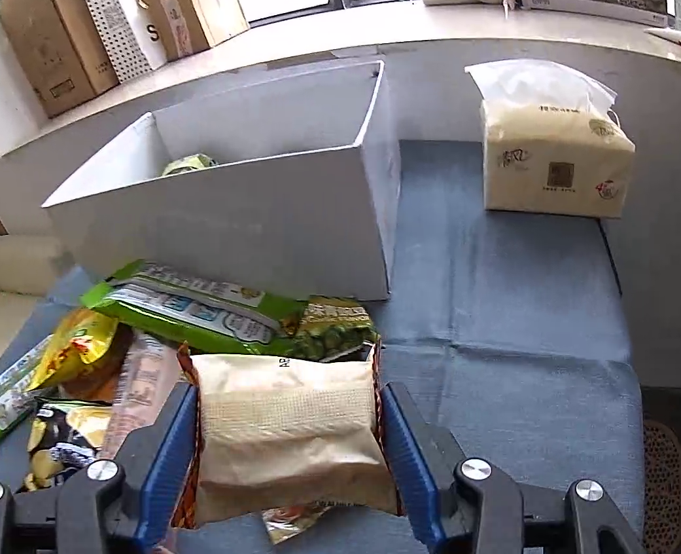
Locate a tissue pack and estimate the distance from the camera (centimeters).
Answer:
(555, 157), 28.3 centimeters

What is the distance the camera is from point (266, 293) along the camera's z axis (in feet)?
0.956

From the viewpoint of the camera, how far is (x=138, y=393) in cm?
20.7

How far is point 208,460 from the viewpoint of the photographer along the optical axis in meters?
0.099

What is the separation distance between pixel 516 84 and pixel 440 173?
13.2 cm

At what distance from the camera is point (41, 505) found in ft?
0.184

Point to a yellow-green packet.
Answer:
(189,162)

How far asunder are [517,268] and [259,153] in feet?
0.995

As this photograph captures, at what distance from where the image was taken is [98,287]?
25.3 cm

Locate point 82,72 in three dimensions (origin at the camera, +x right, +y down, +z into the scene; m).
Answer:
(-0.563, -0.476, 0.685)

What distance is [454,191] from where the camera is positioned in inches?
14.62

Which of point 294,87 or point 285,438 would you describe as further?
point 294,87

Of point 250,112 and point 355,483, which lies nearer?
point 355,483

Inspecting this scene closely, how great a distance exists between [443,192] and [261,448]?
0.324 metres

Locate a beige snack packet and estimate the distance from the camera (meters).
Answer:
(287,425), 0.106 meters

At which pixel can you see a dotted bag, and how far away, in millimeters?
(110, 0), 616 millimeters

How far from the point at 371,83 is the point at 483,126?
11.7 centimetres

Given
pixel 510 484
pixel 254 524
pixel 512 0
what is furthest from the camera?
pixel 512 0

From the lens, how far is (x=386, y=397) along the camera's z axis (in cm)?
10.7

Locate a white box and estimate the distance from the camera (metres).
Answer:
(241, 222), 0.259 metres

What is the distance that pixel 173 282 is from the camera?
0.272 meters

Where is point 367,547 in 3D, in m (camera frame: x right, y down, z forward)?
(0.018, 0.132, 0.166)
